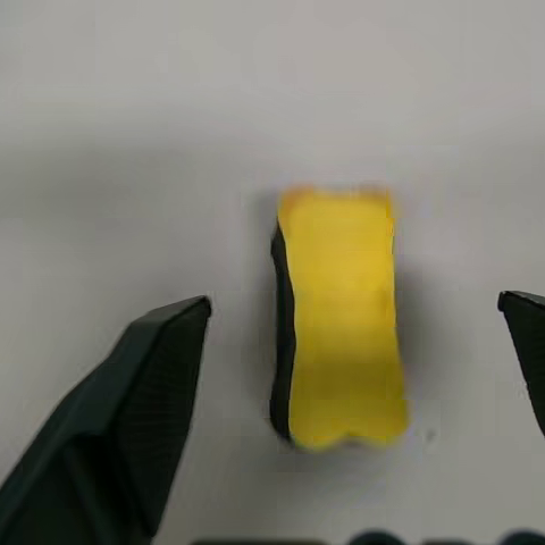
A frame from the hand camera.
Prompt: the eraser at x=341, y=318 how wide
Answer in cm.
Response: Approximately 3.7cm

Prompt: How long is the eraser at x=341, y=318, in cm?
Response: Approximately 7.4cm

